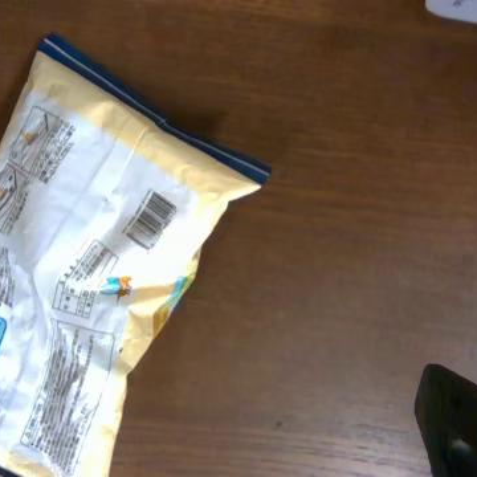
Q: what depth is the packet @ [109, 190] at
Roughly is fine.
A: The camera sees the packet @ [109, 190] at a depth of 0.21m.
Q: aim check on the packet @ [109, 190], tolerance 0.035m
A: nope
